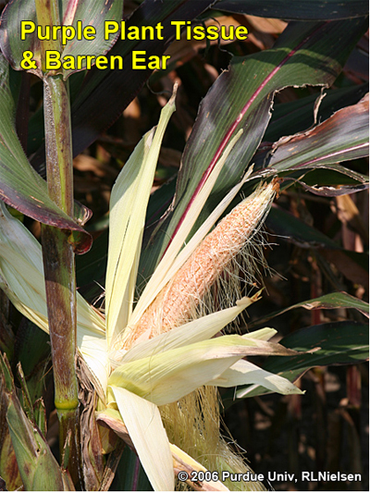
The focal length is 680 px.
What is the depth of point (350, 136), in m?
0.58
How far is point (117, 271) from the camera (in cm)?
53.9
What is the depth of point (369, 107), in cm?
58.2
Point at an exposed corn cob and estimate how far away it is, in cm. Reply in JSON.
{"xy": [204, 266], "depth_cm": 52.3}
